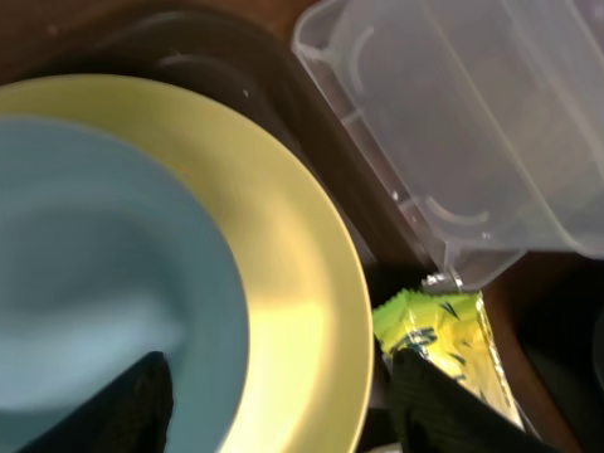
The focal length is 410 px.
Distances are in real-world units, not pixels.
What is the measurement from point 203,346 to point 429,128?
0.415ft

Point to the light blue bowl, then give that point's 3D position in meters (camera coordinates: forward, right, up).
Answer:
(35,277), at (0.137, -0.093, -0.018)

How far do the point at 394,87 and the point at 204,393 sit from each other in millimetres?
142

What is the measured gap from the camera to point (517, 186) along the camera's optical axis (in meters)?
0.182

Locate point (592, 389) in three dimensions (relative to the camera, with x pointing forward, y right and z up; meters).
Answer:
(0.169, 0.116, -0.065)

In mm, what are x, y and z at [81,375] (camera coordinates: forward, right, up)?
(139, -78, -53)

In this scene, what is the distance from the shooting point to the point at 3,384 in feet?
0.436

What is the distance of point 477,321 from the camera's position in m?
0.161

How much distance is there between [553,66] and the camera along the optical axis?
0.284 feet

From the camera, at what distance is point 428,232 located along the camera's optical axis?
0.178 m

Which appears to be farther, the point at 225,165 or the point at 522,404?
the point at 522,404

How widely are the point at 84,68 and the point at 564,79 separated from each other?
0.156 m

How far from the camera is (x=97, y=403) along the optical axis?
66 millimetres

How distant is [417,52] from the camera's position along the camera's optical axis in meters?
0.172

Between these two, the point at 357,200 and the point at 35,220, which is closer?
the point at 35,220

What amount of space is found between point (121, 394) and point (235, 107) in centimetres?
12.4

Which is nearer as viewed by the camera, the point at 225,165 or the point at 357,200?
the point at 225,165

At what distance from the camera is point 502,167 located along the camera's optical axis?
0.587 ft

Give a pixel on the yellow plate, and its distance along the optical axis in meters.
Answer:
(298, 313), 0.158 meters
